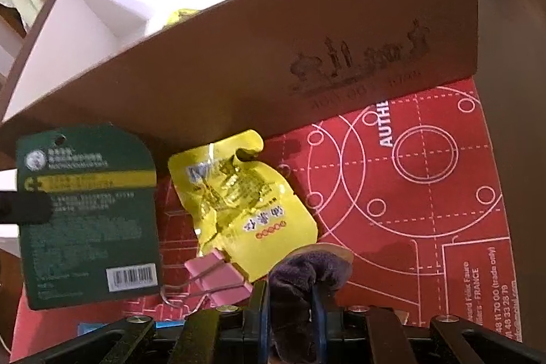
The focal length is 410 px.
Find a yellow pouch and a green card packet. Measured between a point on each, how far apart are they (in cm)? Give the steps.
Yellow pouch: at (245, 211), depth ≈ 25.1 cm
Green card packet: at (98, 250), depth ≈ 21.5 cm
Difference across the image ≈ 8.6 cm
Depth difference = 25.1 - 21.5 = 3.6 cm
Total distance = √(difference across the image² + depth difference²) = √(8.6² + 3.6²) = 9.3 cm
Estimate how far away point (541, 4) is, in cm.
107.8
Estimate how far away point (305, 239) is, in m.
0.241
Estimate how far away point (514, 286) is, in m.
0.189
